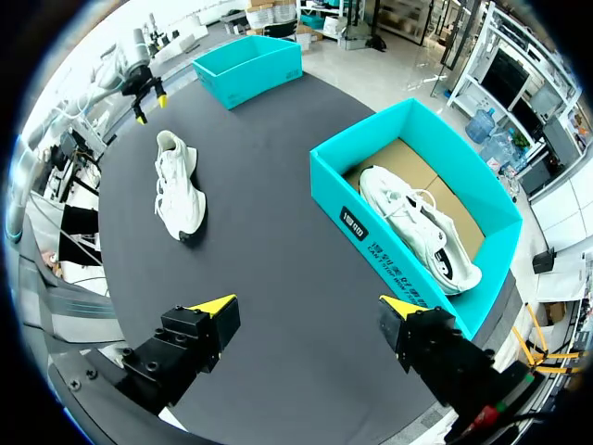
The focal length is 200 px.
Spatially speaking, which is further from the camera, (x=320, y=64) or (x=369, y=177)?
(x=320, y=64)

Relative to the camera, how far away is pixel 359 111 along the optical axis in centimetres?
47.7

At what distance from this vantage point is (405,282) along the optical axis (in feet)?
0.863

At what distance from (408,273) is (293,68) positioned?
686 millimetres

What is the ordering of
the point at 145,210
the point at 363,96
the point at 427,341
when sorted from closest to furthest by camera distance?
the point at 427,341 → the point at 145,210 → the point at 363,96

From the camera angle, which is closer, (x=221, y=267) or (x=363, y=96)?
(x=221, y=267)

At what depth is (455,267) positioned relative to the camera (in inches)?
11.24

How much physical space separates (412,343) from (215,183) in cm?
46.6

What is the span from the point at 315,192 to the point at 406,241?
186 mm

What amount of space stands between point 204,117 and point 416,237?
68.2cm

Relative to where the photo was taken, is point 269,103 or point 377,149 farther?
point 269,103

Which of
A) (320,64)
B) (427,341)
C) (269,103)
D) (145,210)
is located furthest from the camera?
(320,64)

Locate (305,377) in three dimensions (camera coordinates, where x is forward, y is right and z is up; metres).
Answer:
(0.286, -0.008, -0.279)

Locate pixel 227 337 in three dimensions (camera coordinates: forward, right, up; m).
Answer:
(0.089, -0.045, -0.061)

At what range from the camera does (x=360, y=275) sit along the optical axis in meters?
0.344

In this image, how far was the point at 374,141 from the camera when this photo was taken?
14.51 inches

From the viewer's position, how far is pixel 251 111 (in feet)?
1.608

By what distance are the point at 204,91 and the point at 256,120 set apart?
1.291ft

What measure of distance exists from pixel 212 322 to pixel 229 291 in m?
0.294

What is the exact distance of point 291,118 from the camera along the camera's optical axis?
0.472 m

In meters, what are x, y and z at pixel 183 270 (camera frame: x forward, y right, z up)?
(0.352, -0.272, -0.091)

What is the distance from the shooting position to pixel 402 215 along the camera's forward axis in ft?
0.948

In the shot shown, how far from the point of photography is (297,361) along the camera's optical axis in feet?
0.977
